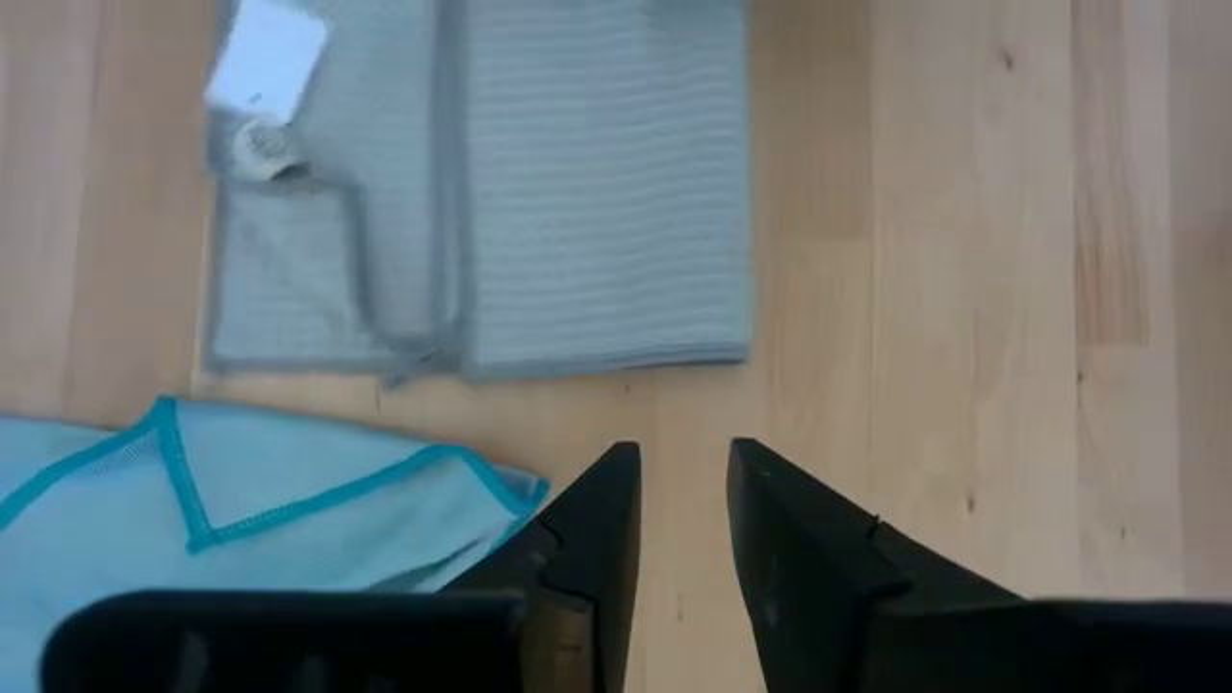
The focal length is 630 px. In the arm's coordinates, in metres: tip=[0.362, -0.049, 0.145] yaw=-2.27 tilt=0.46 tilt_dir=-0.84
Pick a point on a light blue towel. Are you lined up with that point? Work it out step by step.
Light blue towel: pixel (228, 497)
Spot straight below the gripper: (622, 439)
Error right in the image ≈ -0.148 m
Error up in the image ≈ -0.021 m
Image right, in the arm's axes = (cos(yaw), sin(yaw)) = (cos(-2.27), sin(-2.27)) = (-0.644, -0.765)
Image up, in the arm's axes = (-sin(yaw), cos(yaw)) = (0.765, -0.644)
Move = error right · image right + error up · image up = -0.148 · (-0.644, -0.765) + (-0.021) · (0.765, -0.644) = (0.079, 0.127) m
New position = tip + move = (0.362, -0.049) + (0.079, 0.127) = (0.441, 0.078) m
Distance to move = √(0.079² + 0.127²) = 0.150 m
Lined up (within 0.02 m)? 0.150 ≥ 0.02, so no
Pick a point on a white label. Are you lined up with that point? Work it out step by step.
White label: pixel (276, 41)
Spot straight below the gripper: (622, 439)
Error right in the image ≈ -0.143 m
Error up in the image ≈ 0.163 m
Image right, in the arm's axes = (cos(yaw), sin(yaw)) = (cos(-2.27), sin(-2.27)) = (-0.644, -0.765)
Image up, in the arm's axes = (-sin(yaw), cos(yaw)) = (0.765, -0.644)
Move = error right · image right + error up · image up = -0.143 · (-0.644, -0.765) + 0.163 · (0.765, -0.644) = (0.217, 0.004) m
New position = tip + move = (0.362, -0.049) + (0.217, 0.004) = (0.579, -0.045) m
Distance to move = √(0.217² + 0.004²) = 0.217 m
Lined up (within 0.02 m)? 0.217 ≥ 0.02, so no
